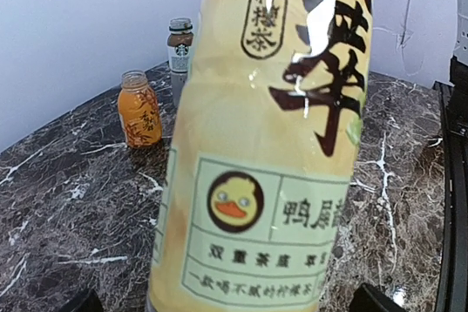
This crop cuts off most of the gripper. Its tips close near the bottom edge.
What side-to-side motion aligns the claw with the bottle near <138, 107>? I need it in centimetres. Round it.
About 12 centimetres to the left.
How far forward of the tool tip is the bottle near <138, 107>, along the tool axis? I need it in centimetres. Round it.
35 centimetres along the approach axis.
